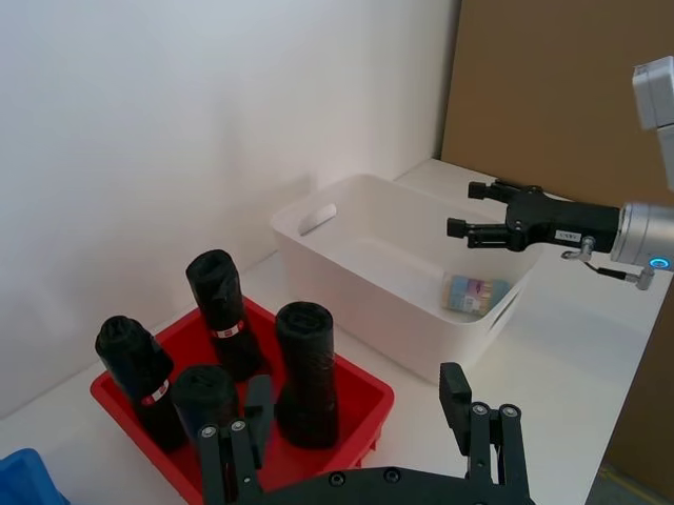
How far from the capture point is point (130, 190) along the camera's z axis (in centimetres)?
45.3

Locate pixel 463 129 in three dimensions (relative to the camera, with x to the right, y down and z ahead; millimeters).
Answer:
(262, -245, 869)

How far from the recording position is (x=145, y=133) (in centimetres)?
44.2

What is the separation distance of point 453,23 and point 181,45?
0.594 meters

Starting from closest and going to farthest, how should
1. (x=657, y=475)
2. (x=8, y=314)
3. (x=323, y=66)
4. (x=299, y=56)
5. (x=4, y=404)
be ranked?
(x=8, y=314), (x=4, y=404), (x=299, y=56), (x=323, y=66), (x=657, y=475)

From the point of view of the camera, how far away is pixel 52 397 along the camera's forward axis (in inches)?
18.25

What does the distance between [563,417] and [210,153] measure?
500 mm

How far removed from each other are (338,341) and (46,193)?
1.145 feet

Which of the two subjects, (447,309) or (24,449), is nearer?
(24,449)

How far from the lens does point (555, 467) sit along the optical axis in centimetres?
38.9

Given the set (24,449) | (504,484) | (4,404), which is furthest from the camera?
(4,404)

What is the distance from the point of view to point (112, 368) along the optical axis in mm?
323

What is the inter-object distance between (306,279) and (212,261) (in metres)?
0.159

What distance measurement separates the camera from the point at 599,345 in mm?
505

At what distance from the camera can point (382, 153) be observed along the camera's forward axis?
800mm

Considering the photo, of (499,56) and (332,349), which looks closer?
(332,349)

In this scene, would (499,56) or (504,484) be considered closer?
(504,484)

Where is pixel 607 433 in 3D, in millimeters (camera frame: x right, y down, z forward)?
(269, 188, 413)

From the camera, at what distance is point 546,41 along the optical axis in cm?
70.5

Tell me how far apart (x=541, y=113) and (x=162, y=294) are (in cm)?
70.9

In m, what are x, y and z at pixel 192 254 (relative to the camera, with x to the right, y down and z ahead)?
(-0.195, 0.010, 0.551)

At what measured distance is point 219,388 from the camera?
277 mm

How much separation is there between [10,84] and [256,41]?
10.30 inches
